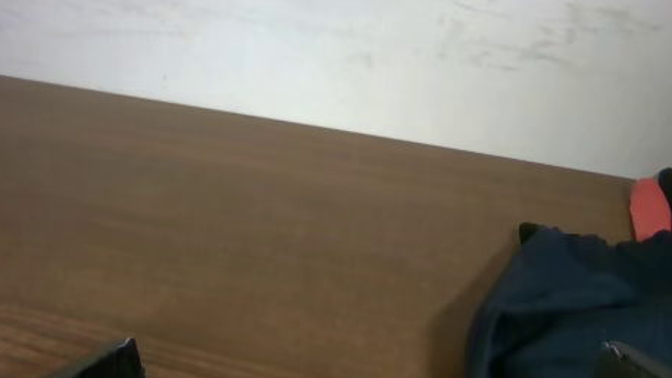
Q1. Is the spot at (87, 77) or the spot at (227, 278) the nearer one? Format: JSON
A1. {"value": "spot at (227, 278)"}

Q2. Quick one: the spot at (337, 56) or the spot at (250, 281), which is farther out from the camera? Format: JSON
A2. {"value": "spot at (337, 56)"}

Q3. Between the spot at (599, 246) and the spot at (350, 336), what's the distance (mm)? Format: JSON
A3. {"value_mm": 250}

Q4. Give the 3D distance separating the spot at (487, 140) and the spot at (87, 77). I need it in mm. Format: JSON
A4. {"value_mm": 544}

Q5. the spot at (599, 246) further from lens than the spot at (350, 336)
Format: JSON
A5. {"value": true}

Q6. At what distance from the camera does the spot at (487, 140) appear (mm)? Format: JSON
A6. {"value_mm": 607}

